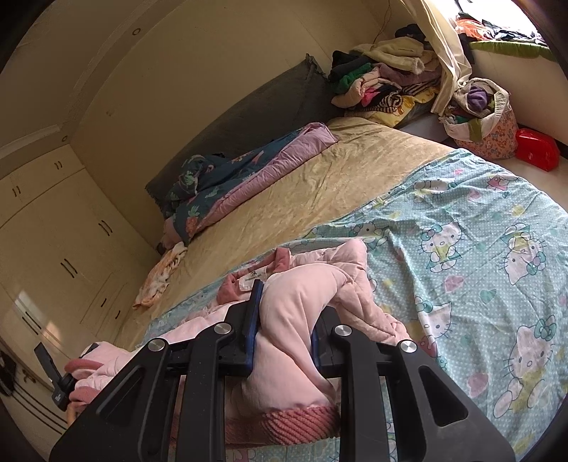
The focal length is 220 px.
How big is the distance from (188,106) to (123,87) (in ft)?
3.33

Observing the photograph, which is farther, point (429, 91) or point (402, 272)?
point (429, 91)

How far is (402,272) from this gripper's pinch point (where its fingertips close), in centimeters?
30.0

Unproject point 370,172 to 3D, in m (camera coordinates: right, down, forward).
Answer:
(0.296, -0.206, 0.676)

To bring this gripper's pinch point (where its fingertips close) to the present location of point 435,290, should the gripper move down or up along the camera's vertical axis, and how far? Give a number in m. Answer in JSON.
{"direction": "down", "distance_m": 0.052}

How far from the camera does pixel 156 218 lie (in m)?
2.45

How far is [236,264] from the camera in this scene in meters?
0.76

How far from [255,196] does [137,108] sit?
200.3cm

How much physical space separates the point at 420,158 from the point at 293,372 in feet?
2.28

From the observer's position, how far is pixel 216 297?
592mm

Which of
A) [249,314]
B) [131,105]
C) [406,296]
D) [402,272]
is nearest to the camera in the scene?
[249,314]

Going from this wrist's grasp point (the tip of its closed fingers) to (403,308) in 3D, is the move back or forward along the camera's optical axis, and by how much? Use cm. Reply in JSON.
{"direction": "forward", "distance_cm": 16.1}

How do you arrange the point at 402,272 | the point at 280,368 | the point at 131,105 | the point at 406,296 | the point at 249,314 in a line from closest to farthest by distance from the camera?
the point at 280,368 → the point at 249,314 → the point at 406,296 → the point at 402,272 → the point at 131,105

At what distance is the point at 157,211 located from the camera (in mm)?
2398

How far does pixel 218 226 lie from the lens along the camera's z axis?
125.7cm

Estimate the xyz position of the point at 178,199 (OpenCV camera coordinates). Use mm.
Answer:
(-818, -263, 1564)

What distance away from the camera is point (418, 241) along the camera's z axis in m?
0.36

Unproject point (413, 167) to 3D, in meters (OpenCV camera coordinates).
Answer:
(0.385, -0.193, 0.539)

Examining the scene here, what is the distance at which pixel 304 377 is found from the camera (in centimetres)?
6.1

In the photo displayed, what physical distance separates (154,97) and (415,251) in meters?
2.64

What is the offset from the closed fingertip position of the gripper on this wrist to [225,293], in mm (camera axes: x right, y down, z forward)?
(-155, 125, 429)

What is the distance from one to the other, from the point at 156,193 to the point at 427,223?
2409 mm

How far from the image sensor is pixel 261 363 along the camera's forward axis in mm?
66

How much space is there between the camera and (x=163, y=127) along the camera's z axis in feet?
6.29

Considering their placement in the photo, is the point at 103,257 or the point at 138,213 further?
the point at 138,213

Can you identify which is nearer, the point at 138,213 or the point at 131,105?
the point at 131,105

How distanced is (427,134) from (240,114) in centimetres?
156.8
